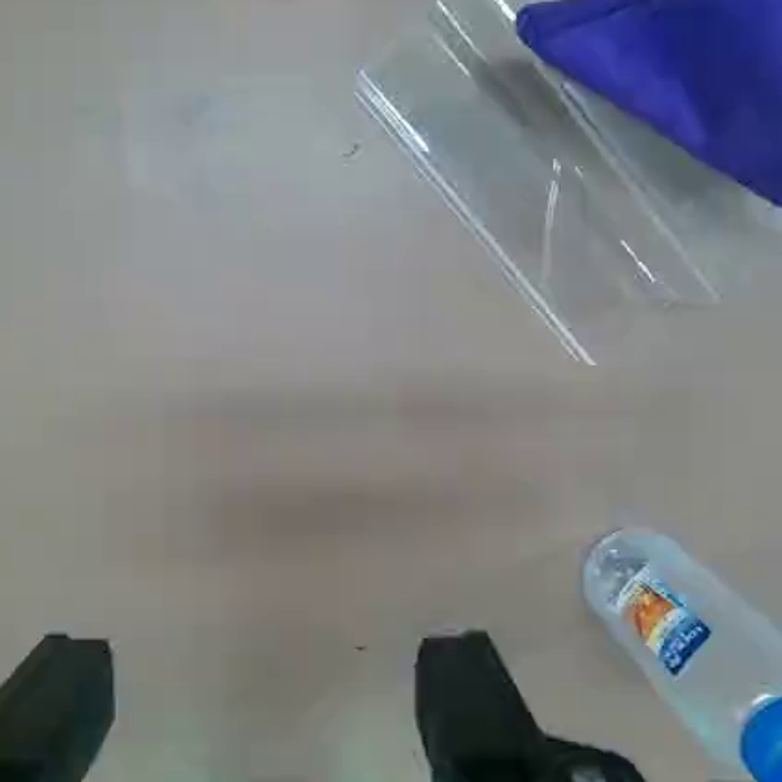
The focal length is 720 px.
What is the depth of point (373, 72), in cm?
54.0
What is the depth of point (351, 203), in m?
0.56
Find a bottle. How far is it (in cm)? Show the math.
Position in the image: (698, 668)
Edges: (675, 712), (767, 619)
Size in the image = √((767 - 675)² + (712 - 619)²) = 131 px
True size ≈ 8.7 cm
Distance from the camera = focal length × true size / size in the image = 720 × 8.7 / 131 = 47.8 cm
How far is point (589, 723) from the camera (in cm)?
66.8
